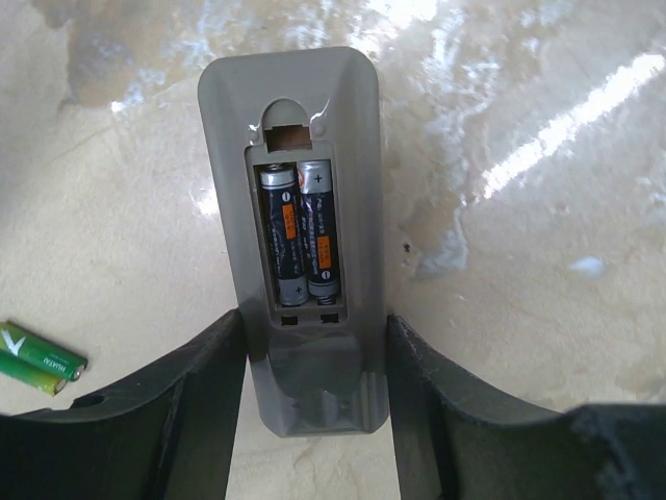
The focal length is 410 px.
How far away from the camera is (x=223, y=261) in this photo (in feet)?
0.51

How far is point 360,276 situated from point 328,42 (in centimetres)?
7.2

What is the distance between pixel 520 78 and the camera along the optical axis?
0.386ft

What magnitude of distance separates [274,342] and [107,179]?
8.9 centimetres

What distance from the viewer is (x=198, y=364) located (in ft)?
0.30

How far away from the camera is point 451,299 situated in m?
0.15

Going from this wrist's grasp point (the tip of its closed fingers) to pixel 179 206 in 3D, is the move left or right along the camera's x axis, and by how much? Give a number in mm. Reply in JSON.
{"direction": "left", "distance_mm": 52}

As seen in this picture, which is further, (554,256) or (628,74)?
(554,256)

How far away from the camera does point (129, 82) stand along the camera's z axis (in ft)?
0.45

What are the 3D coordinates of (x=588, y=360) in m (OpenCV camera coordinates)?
(0.090, 0.039, 0.145)

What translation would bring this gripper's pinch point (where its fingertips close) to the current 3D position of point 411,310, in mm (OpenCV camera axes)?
(35, -3, 1)

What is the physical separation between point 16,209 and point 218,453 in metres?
0.14

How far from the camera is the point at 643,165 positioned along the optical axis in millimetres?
120

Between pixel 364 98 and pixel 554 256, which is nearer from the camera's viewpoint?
pixel 364 98

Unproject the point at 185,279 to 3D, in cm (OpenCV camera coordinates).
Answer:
(-6.1, 1.1, 16.2)

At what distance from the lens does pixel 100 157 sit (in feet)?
0.49

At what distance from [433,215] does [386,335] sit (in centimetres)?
4.3

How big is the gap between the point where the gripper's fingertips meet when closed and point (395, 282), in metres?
0.03

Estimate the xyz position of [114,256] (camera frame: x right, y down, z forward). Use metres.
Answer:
(-0.091, 0.001, 0.163)

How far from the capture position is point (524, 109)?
12.0 centimetres

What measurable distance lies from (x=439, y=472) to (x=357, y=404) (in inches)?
3.09

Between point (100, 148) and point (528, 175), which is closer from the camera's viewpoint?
point (528, 175)

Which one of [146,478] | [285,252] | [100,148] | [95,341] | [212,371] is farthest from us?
[95,341]

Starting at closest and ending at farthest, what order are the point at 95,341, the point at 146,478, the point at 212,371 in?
the point at 146,478, the point at 212,371, the point at 95,341

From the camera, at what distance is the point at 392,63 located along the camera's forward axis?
0.12m

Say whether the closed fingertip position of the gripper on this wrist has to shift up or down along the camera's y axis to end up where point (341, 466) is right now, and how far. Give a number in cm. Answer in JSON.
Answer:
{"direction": "down", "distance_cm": 7.2}
